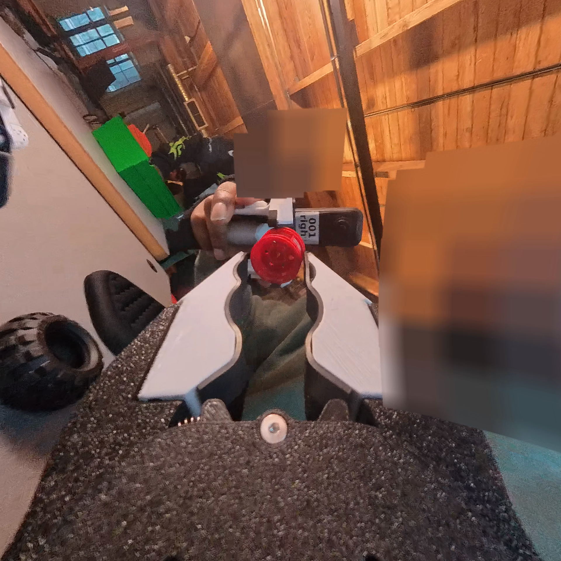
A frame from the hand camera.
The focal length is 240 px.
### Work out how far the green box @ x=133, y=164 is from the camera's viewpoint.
706 mm

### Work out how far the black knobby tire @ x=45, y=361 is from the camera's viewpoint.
117 mm

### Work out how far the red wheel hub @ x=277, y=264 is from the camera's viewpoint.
132 mm

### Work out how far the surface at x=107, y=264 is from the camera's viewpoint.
320 mm

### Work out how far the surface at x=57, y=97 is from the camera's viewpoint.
558 mm

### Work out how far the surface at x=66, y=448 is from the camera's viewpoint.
52 mm

